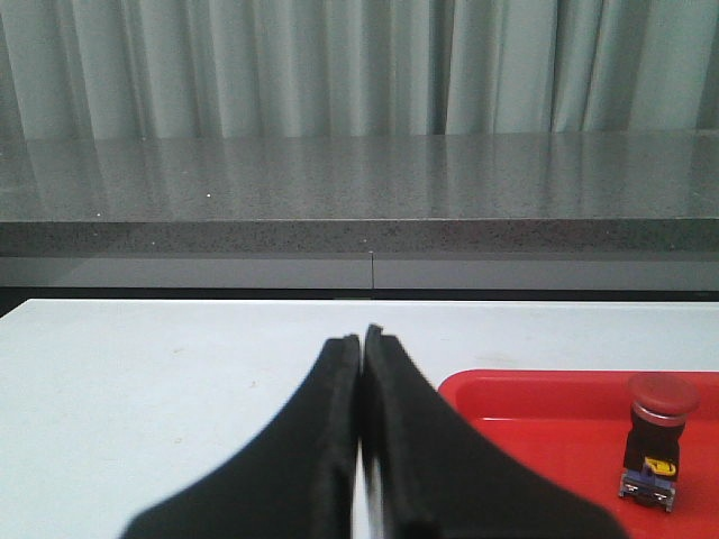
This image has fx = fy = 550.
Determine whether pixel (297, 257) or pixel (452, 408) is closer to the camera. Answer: pixel (452, 408)
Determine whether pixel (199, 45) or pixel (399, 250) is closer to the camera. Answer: pixel (399, 250)
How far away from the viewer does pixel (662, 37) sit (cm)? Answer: 112.4
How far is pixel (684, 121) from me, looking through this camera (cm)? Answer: 115.2
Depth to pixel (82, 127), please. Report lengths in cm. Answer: 125.9
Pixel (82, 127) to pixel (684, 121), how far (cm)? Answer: 130.6
